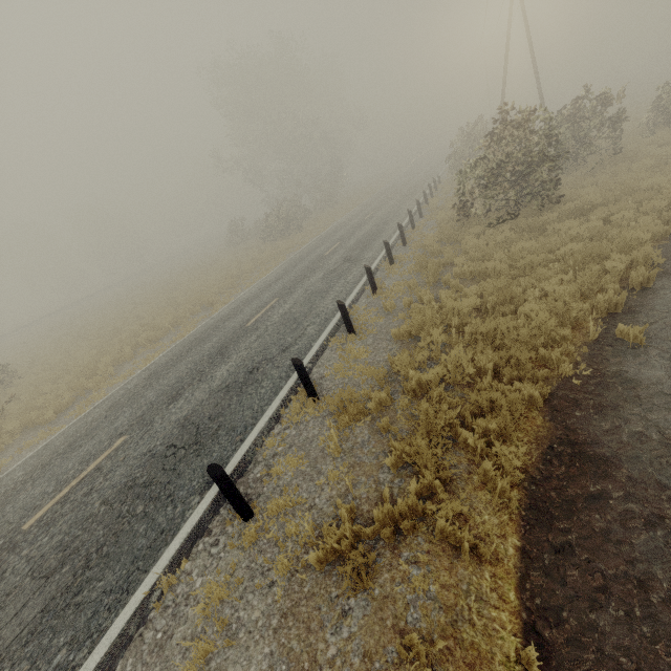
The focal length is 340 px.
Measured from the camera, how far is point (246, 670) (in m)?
3.35

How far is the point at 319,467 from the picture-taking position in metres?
5.36

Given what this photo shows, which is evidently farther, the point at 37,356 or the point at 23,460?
the point at 37,356

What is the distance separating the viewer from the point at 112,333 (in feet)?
62.3

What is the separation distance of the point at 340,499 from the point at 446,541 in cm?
137

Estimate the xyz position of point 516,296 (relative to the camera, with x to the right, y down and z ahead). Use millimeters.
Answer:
(3944, -857, 7316)

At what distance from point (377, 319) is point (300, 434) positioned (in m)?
4.20

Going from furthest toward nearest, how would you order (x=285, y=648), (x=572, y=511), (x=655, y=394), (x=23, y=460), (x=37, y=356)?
(x=37, y=356), (x=23, y=460), (x=655, y=394), (x=572, y=511), (x=285, y=648)

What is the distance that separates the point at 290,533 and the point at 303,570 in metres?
0.46

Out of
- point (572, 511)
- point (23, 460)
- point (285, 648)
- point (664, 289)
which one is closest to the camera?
point (285, 648)

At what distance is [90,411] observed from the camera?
10211 millimetres

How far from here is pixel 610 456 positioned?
13.7 feet

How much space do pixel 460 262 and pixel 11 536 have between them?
481 inches

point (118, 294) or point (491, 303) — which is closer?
point (491, 303)

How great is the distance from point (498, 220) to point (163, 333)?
15.1m

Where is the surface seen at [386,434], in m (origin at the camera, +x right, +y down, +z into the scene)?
(0.83, 1.62, 5.48)

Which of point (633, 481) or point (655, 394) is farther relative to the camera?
point (655, 394)

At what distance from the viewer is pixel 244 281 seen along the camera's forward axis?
66.7 feet

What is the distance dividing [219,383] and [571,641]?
774cm

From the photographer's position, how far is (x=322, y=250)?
750 inches

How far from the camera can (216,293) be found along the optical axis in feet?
64.2

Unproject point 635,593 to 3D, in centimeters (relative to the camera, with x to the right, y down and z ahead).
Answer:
(274, 235, 306)

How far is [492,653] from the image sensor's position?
9.79 feet
